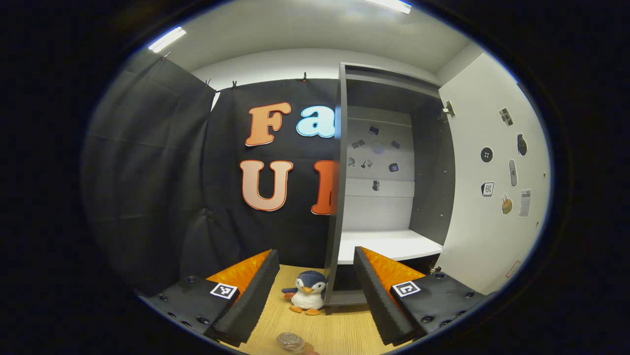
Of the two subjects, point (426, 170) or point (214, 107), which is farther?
point (214, 107)

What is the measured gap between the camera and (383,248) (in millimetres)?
404

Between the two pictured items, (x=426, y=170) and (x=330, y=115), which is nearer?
(x=426, y=170)

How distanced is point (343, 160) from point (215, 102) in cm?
116.1

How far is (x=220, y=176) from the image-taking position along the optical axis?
83.1cm

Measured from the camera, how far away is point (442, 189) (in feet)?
1.303

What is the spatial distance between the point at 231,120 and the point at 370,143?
2.871 feet

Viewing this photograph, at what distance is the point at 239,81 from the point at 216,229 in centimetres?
123.7

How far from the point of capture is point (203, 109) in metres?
0.775

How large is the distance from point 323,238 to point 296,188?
0.331m

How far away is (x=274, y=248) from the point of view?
784 millimetres

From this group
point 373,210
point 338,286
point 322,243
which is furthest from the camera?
point 322,243

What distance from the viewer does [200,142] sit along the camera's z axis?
78.6 centimetres

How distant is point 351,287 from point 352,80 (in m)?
0.780

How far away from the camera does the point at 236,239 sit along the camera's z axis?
0.833 m

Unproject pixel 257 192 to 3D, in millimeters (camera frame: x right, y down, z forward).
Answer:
(-312, 85, 812)

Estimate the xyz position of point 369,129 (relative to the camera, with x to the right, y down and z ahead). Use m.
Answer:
(0.248, -0.253, 0.641)

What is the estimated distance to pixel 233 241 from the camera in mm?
821

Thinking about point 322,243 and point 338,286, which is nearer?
point 338,286

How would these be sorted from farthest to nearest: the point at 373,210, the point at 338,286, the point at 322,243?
the point at 322,243 > the point at 373,210 > the point at 338,286

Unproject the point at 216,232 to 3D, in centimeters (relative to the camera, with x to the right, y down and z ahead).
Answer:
(-61.4, 38.2, 78.6)

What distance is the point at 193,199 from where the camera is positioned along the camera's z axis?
704 mm

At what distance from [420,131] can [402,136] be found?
0.097 meters
